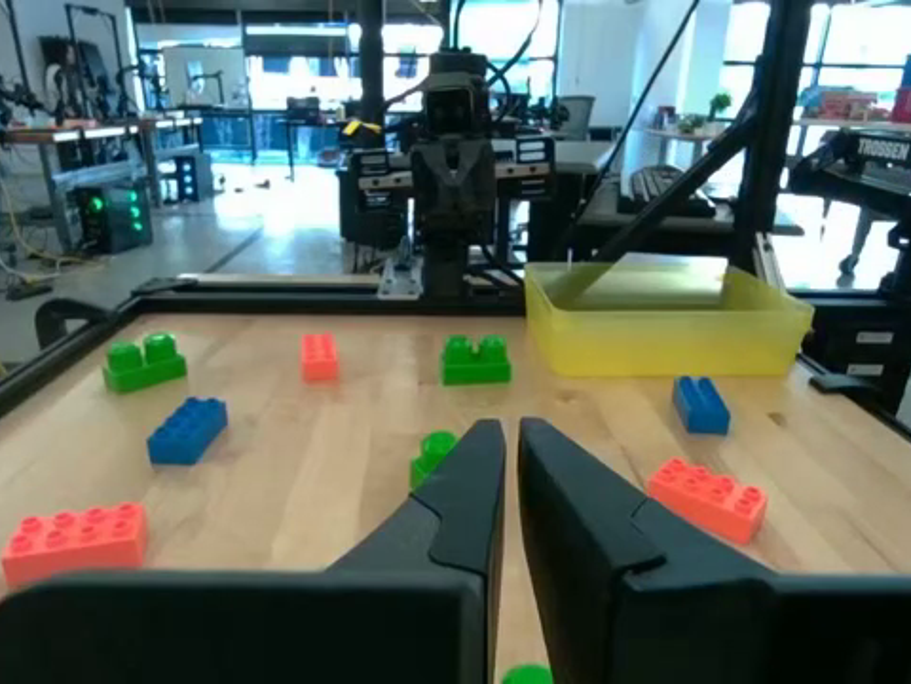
Checking the green block at (135, 371) against the orange block at (718, 504), the farther from the camera turns out to be the green block.
At its longest, the blue block at (190, 428) measures roughly 6.4 centimetres.
The 3D distance between the orange block at (718, 504) and the blue block at (190, 428) comes to 35.7 centimetres.
